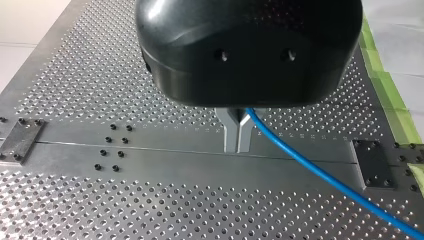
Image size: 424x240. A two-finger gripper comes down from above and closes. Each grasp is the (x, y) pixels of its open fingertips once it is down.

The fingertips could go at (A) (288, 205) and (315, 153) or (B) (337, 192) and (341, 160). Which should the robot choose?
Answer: A

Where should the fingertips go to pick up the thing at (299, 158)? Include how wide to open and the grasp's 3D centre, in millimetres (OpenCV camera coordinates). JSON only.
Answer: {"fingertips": [[277, 171], [380, 210]], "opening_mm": 87, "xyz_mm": [94, 51, 258]}

